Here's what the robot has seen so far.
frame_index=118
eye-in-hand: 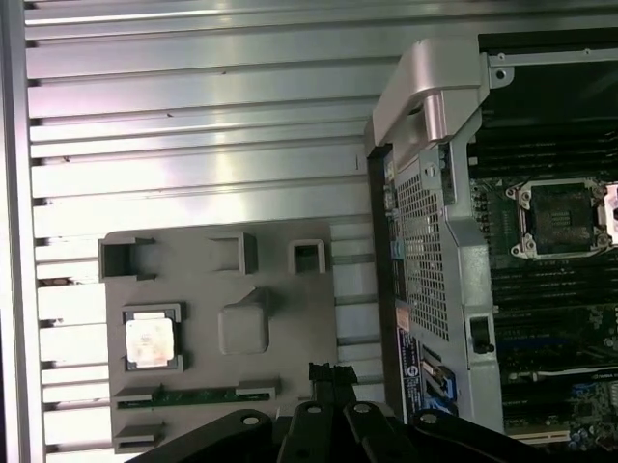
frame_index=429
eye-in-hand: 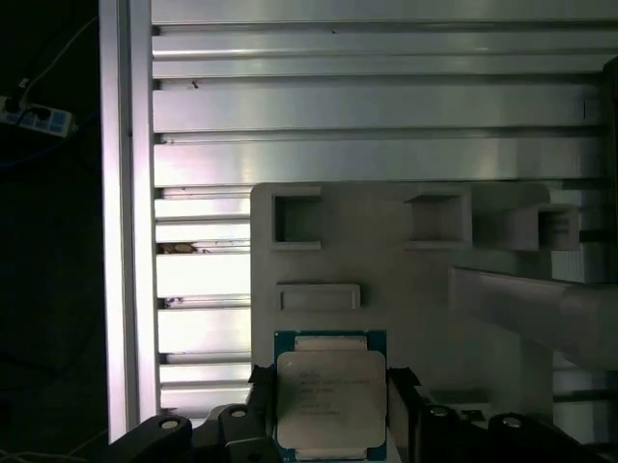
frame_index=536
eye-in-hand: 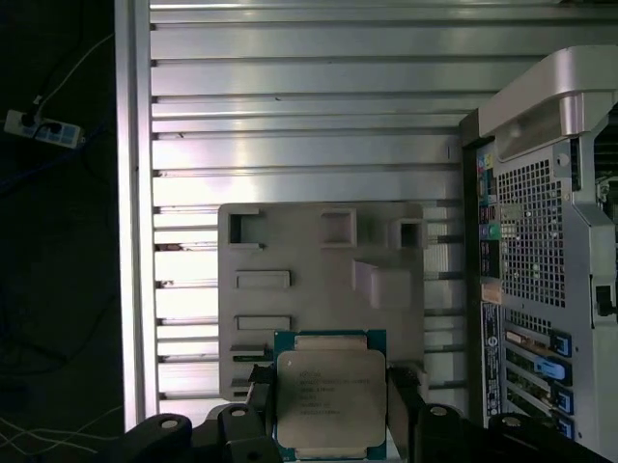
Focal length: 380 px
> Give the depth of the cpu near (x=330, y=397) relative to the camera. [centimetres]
Around 14.2 centimetres
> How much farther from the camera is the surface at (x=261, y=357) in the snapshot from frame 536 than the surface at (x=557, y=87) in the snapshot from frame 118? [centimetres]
12.5 centimetres
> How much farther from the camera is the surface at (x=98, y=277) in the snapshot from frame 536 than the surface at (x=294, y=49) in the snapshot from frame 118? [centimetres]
82.4 centimetres
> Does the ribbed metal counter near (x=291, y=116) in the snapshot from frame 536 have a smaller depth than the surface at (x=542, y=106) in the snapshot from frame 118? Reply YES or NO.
NO
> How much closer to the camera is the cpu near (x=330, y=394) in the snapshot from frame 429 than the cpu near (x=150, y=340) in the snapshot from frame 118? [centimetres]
20.6 centimetres
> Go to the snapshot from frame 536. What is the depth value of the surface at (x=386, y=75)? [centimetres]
Around 41.4 centimetres
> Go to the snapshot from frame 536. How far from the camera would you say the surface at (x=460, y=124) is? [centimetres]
Around 40.0 centimetres
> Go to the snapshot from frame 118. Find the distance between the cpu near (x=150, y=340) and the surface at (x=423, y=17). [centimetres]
Around 41.4 centimetres
